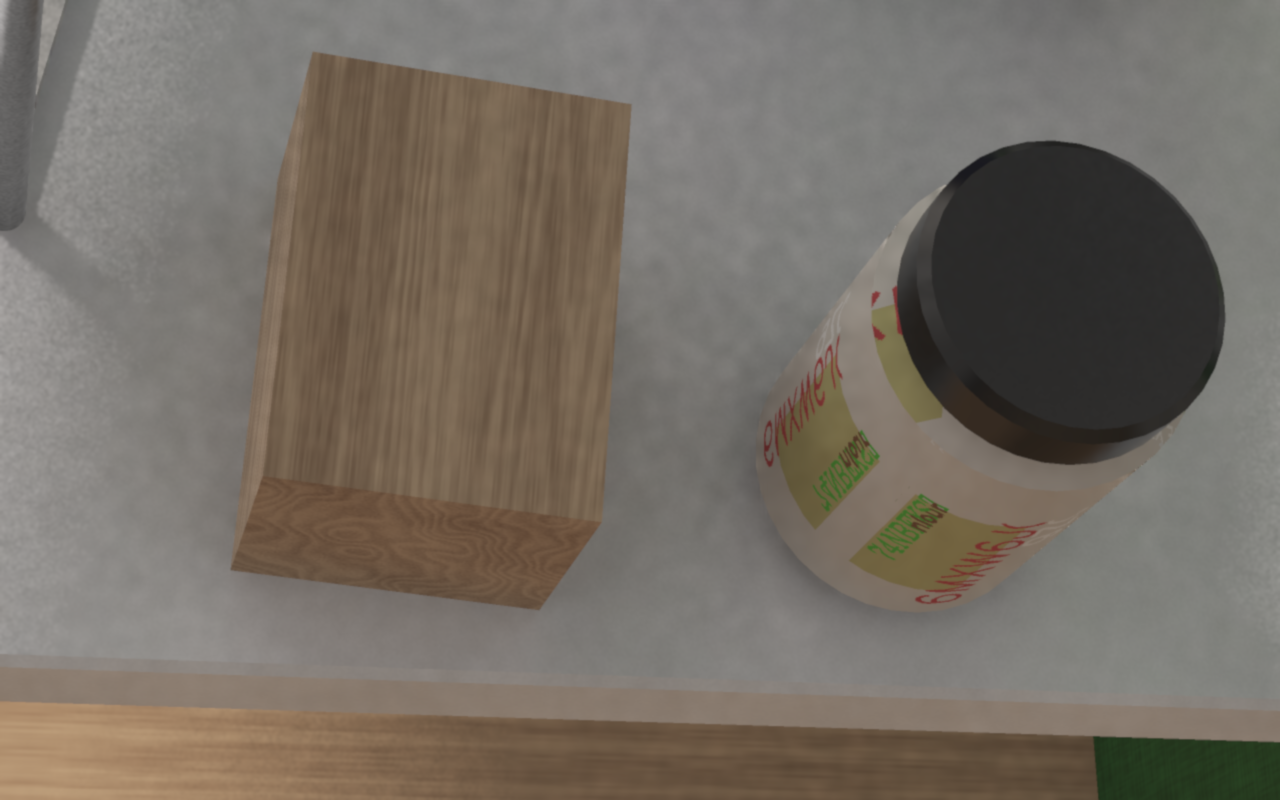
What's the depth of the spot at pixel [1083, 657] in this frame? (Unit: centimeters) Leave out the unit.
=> 59.0
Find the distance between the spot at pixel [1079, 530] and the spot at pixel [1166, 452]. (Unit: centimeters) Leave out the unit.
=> 2.8
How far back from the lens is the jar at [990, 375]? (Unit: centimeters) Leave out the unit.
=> 49.0
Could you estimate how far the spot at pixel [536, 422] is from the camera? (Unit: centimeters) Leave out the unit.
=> 51.8
